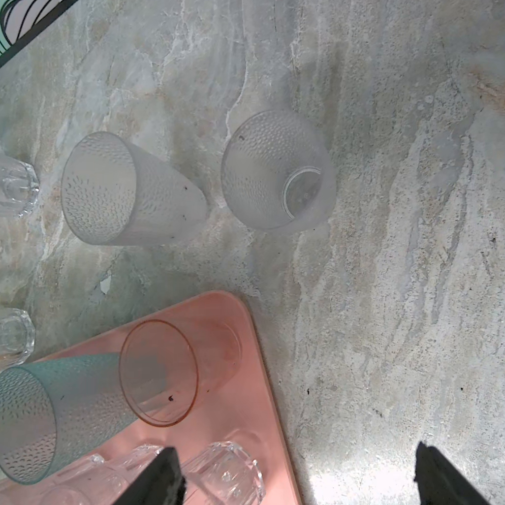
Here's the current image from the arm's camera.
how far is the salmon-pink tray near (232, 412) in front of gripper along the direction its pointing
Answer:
16.0 cm
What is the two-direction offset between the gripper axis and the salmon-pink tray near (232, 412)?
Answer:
left by 5.7 cm; down by 15.5 cm
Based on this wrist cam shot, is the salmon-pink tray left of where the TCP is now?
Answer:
yes
